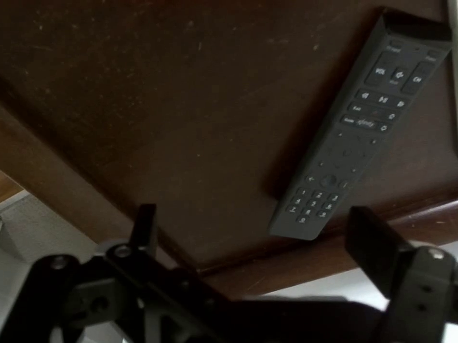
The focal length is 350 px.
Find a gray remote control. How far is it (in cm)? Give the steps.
Location: (337, 145)
Endpoints: (303, 239), (422, 19)
Size in the image = √((422 - 303)² + (239 - 19)²) = 250 px
True size ≈ 17.9 cm
Depth = focal length × true size / size in the image = 350 × 17.9 / 250 = 25.1 cm
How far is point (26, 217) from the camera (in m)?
1.340
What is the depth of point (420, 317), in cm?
8.0
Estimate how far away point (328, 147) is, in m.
0.244
